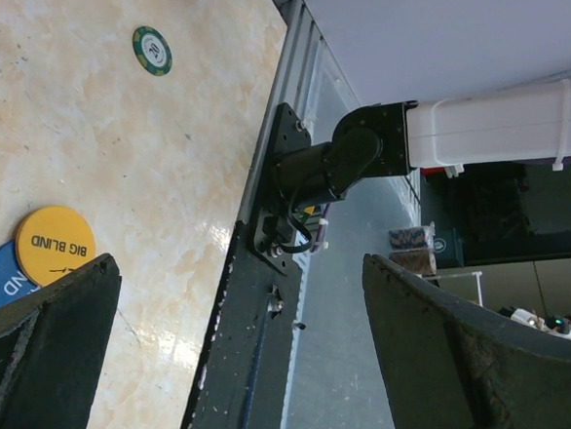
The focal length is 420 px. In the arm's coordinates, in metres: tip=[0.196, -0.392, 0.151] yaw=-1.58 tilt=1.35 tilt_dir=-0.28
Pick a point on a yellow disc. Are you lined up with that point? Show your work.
Yellow disc: at (53, 239)
Spot straight below the gripper: (46, 300)
Error right in the picture ≈ -0.006 m
Error up in the picture ≈ 0.033 m
Picture right, in the arm's axes = (cos(yaw), sin(yaw)) = (cos(-1.58), sin(-1.58)) = (-0.009, -1.000)
Picture up, in the arm's axes = (-sin(yaw), cos(yaw)) = (1.000, -0.009)
Move = error right * picture right + error up * picture up = -0.006 * (-0.009, -1.000) + 0.033 * (1.000, -0.009) = (0.033, 0.006) m
Goal = tip + move = (0.196, -0.392) + (0.033, 0.006) = (0.229, -0.386) m
Length of the move = sqrt(0.033^2 + 0.006^2) = 0.034 m
Lined up (within 0.02 m)? 0.034 >= 0.02, so no
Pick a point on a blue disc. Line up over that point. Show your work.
Blue disc: at (7, 284)
Spot straight below the gripper: (46, 300)
Error right in the picture ≈ -0.024 m
Error up in the picture ≈ 0.006 m
Picture right, in the arm's axes = (cos(yaw), sin(yaw)) = (cos(-1.58), sin(-1.58)) = (-0.009, -1.000)
Picture up, in the arm's axes = (-sin(yaw), cos(yaw)) = (1.000, -0.009)
Move = error right * picture right + error up * picture up = -0.024 * (-0.009, -1.000) + 0.006 * (1.000, -0.009) = (0.006, 0.024) m
Goal = tip + move = (0.196, -0.392) + (0.006, 0.024) = (0.202, -0.368) m
Length of the move = sqrt(0.006^2 + 0.024^2) = 0.025 m
Lined up before the move (within 0.02 m)? 0.025 >= 0.02, so no
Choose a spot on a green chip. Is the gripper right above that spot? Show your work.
Green chip: at (151, 47)
Spot straight below the gripper: (46, 300)
Error right in the picture ≈ 0.049 m
Error up in the picture ≈ 0.206 m
Picture right, in the arm's axes = (cos(yaw), sin(yaw)) = (cos(-1.58), sin(-1.58)) = (-0.009, -1.000)
Picture up, in the arm's axes = (-sin(yaw), cos(yaw)) = (1.000, -0.009)
Move = error right * picture right + error up * picture up = 0.049 * (-0.009, -1.000) + 0.206 * (1.000, -0.009) = (0.206, -0.051) m
Goal = tip + move = (0.196, -0.392) + (0.206, -0.051) = (0.402, -0.443) m
Length of the move = sqrt(0.206^2 + (-0.051)^2) = 0.212 m
Lined up (within 0.02 m)? 0.212 >= 0.02, so no
